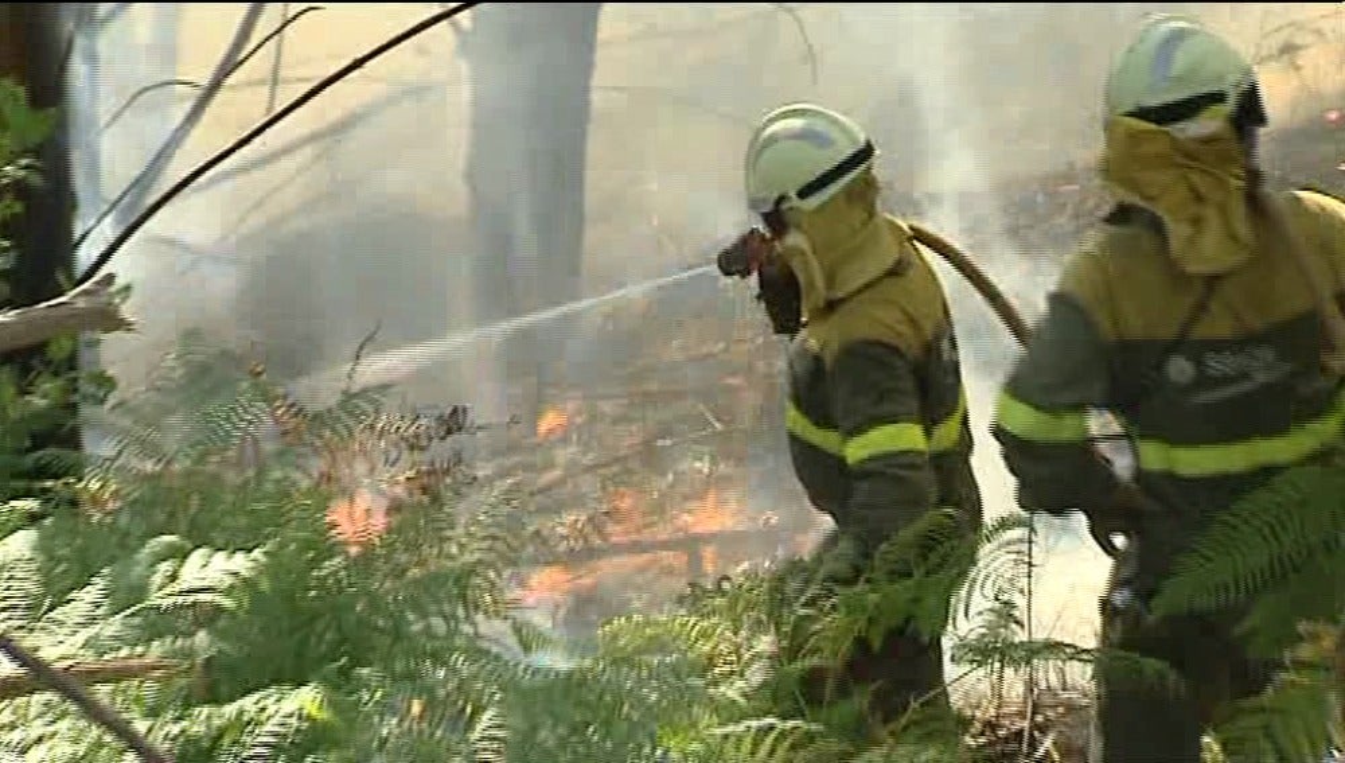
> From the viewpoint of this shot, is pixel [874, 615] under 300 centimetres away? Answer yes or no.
no
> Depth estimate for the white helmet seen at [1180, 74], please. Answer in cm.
I'd say 477.3 centimetres.
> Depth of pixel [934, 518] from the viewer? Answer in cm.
That's 528.0 centimetres.
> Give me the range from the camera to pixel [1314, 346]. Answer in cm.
Approximately 485.8 centimetres.
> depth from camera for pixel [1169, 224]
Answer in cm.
Depth: 478.5 centimetres.
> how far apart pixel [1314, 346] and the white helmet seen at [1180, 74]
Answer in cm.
I get 55.2 centimetres.
